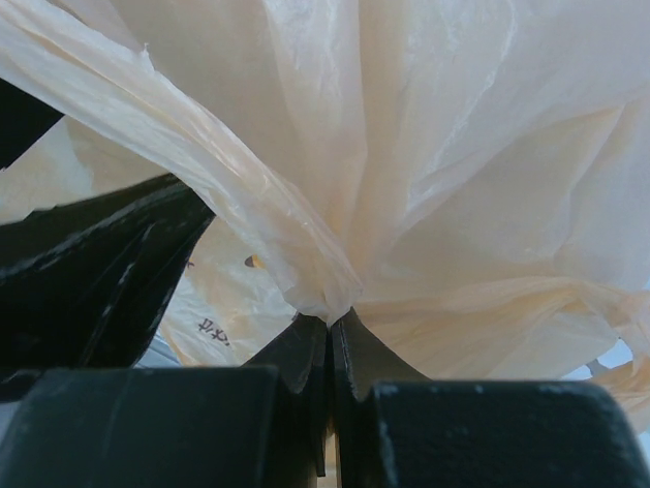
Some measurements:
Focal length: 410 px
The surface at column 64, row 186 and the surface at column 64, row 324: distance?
I'd say 13.9 centimeters.

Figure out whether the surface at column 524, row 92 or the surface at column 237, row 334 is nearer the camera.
The surface at column 524, row 92, by the look of it.

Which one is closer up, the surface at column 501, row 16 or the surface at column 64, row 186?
Closer: the surface at column 501, row 16

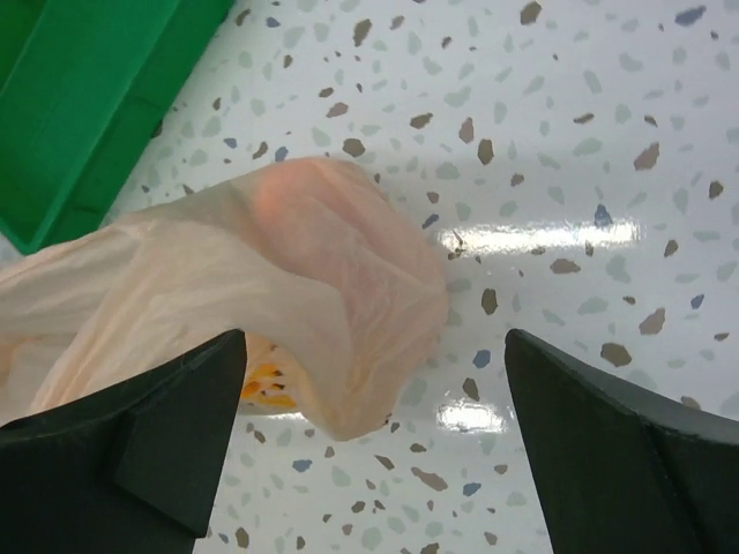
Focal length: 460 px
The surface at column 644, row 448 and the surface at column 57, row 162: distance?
I'd say 60.6 centimeters.

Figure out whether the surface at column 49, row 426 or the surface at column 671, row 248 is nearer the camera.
The surface at column 49, row 426, by the look of it.

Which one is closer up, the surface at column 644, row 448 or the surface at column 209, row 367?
Closer: the surface at column 644, row 448

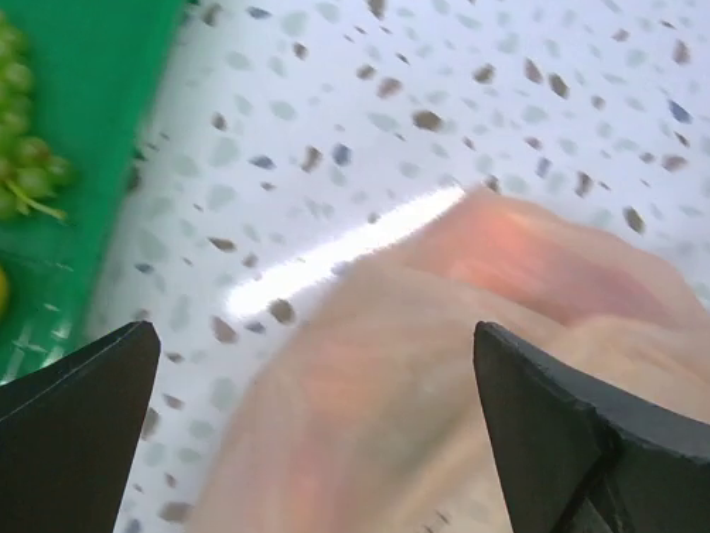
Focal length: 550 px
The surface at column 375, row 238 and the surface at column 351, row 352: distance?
I'd say 11.9 centimeters.

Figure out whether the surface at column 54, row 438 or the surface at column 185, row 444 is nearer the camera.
The surface at column 54, row 438, by the look of it.

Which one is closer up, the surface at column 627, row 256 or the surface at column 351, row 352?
Closer: the surface at column 351, row 352

